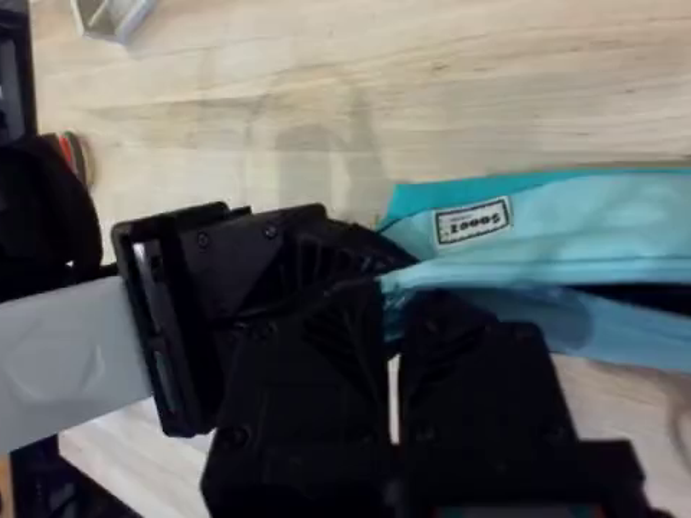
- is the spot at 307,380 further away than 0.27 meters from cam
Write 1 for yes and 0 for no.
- 0
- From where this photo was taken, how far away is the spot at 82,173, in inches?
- About 26 inches from the camera.
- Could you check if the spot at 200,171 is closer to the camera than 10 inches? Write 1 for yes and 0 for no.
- 0
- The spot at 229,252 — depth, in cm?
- 20 centimeters, roughly.
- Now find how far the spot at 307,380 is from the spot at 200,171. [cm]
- Close to 42 centimeters.
